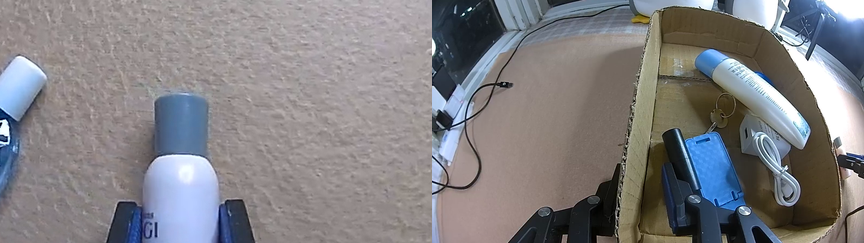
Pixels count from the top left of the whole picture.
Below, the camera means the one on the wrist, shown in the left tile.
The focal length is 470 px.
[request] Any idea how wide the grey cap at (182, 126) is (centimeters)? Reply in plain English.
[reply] The physical width of the grey cap at (182, 126) comes out to 1.4 cm.
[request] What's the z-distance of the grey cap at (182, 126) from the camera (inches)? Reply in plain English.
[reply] In this image, the depth of the grey cap at (182, 126) is roughly 4.8 in.
